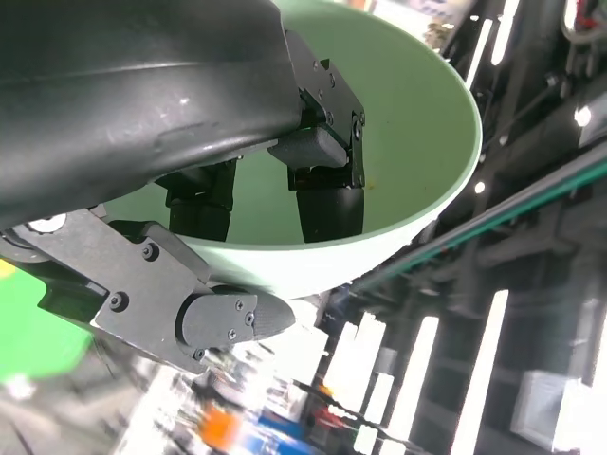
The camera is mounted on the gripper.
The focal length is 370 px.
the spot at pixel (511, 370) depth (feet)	11.9
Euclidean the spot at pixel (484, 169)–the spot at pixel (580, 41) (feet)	5.9
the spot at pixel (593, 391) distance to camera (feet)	8.9
